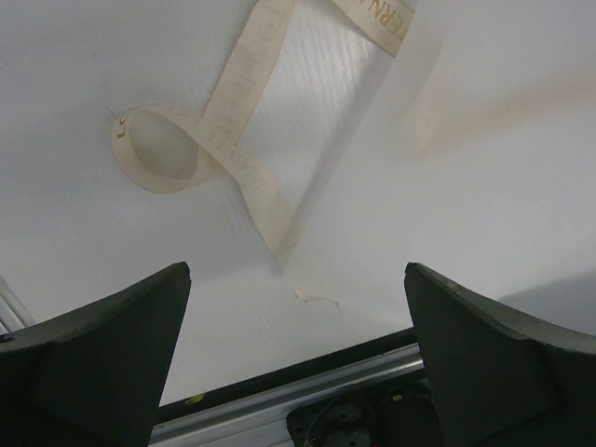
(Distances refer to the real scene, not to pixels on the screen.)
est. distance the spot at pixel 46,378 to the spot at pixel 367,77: 210mm.
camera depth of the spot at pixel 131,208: 231mm.
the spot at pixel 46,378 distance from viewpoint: 66mm.
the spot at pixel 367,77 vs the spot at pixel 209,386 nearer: The spot at pixel 367,77.
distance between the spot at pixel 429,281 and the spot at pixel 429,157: 145mm.
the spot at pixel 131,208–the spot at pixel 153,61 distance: 89mm.
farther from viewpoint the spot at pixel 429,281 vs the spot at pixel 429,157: The spot at pixel 429,157.
